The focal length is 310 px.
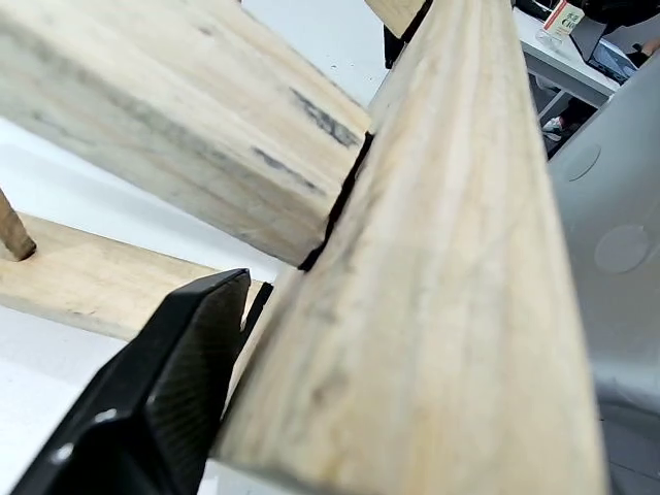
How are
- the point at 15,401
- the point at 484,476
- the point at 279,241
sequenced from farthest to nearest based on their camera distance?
the point at 15,401 → the point at 279,241 → the point at 484,476

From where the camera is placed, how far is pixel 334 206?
0.06 metres

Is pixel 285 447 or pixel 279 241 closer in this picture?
pixel 285 447

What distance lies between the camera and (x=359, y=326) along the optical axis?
46 millimetres

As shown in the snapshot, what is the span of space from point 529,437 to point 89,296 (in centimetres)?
17.1

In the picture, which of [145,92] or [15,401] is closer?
[145,92]

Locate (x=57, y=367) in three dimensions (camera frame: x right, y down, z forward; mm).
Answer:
(-114, 43, 130)

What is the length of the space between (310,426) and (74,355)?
14.2cm

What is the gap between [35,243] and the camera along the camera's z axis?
145 mm

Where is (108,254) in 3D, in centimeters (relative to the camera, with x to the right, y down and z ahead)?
(-11.0, -0.5, 15.5)

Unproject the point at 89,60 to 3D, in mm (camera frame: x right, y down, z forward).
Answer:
(-33, -28, 43)

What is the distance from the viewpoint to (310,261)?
65mm

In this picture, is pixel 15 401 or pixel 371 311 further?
pixel 15 401

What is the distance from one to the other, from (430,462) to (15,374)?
0.17 metres

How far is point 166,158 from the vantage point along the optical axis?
2.02 inches

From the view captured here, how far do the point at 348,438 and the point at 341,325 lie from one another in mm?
15

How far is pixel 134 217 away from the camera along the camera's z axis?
0.17 metres

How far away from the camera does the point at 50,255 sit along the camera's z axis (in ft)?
0.48

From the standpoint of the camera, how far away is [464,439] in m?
0.04

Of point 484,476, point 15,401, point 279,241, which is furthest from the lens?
point 15,401

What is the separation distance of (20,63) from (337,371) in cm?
6.2

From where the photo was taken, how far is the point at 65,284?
0.460 ft
